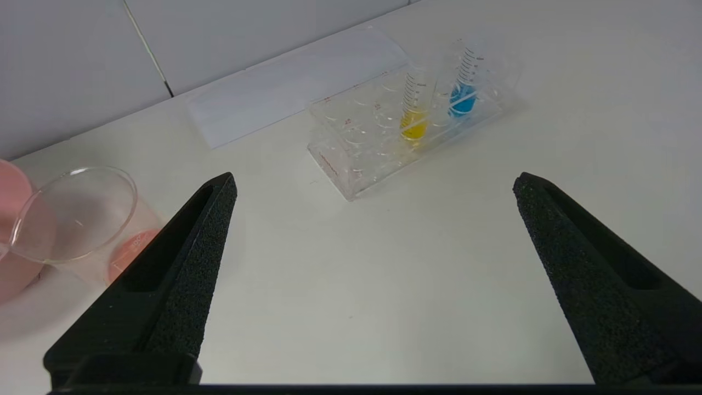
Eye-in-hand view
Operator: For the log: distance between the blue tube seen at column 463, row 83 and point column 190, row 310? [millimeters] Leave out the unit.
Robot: 363
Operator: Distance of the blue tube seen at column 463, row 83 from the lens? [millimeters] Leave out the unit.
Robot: 374
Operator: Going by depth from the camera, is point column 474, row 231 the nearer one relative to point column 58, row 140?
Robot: yes
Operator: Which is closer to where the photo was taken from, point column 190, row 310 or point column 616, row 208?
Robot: point column 190, row 310
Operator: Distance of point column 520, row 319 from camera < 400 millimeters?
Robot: yes
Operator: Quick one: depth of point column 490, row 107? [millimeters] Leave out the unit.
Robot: 455
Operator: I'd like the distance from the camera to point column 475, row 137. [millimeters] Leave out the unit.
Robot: 430
